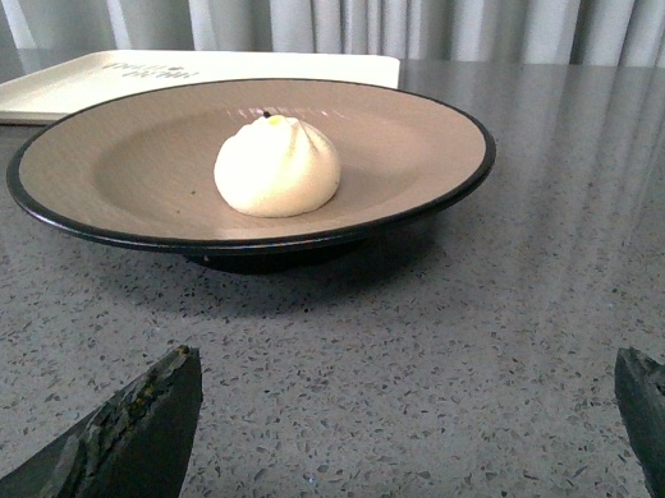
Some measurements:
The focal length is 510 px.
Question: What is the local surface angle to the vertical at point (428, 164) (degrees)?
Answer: 60

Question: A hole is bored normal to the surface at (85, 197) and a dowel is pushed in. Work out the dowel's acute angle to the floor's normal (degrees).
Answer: 29

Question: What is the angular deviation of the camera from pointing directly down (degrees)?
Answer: 59

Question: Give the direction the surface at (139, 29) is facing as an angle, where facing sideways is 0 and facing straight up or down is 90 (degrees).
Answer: 2

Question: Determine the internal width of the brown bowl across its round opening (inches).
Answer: 8

